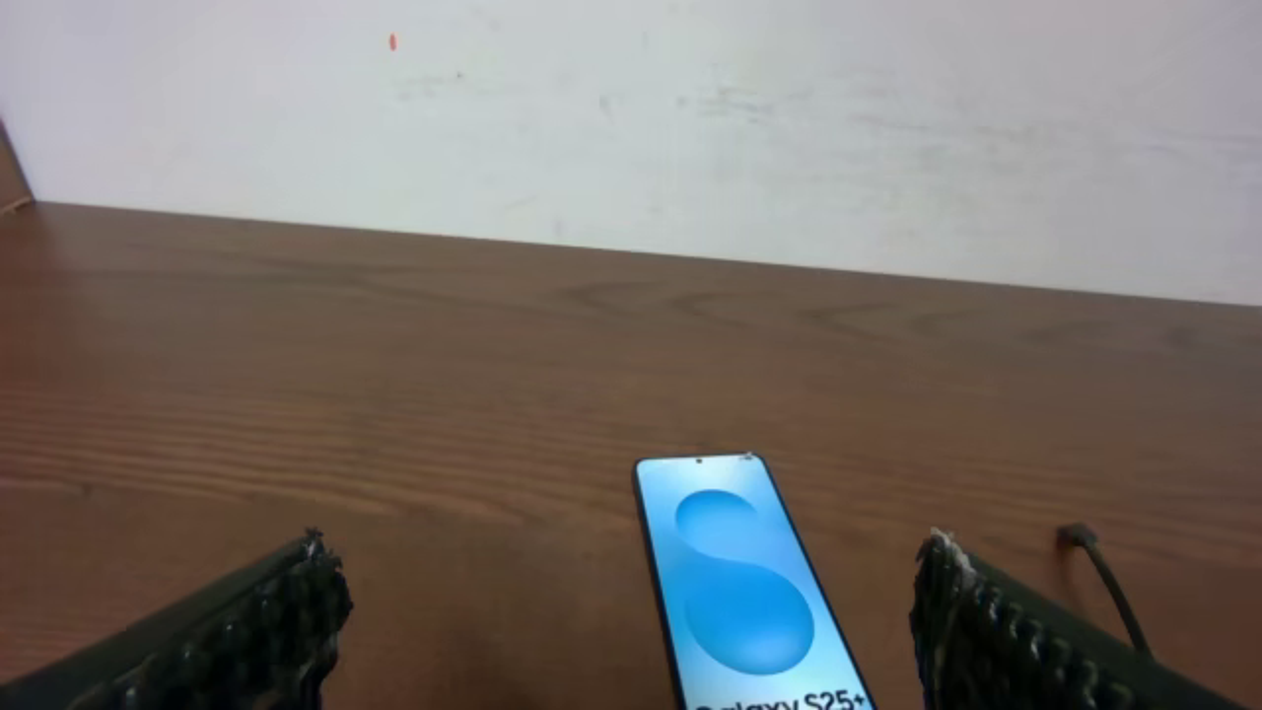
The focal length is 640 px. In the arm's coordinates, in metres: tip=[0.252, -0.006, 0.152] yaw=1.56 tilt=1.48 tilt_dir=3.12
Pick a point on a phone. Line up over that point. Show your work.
Phone: pixel (756, 641)
Where the gripper would land: below the picture
Error right in the picture: about 0.063 m
Error up in the picture: about 0.101 m
Picture right, in the arm's axes = (cos(yaw), sin(yaw)) = (cos(1.56), sin(1.56)) = (0.011, 1.000)
Picture up, in the arm's axes = (-sin(yaw), cos(yaw)) = (-1.000, 0.011)
Move = error right * picture right + error up * picture up = 0.063 * (0.011, 1.000) + 0.101 * (-1.000, 0.011) = (-0.100, 0.064) m
Target = tip + move = (0.252, -0.006) + (-0.100, 0.064) = (0.152, 0.058) m
Length of the move = sqrt((-0.100)^2 + 0.064^2) = 0.119 m
Lined up before moving (within 0.02 m)? 0.119 >= 0.02, so no
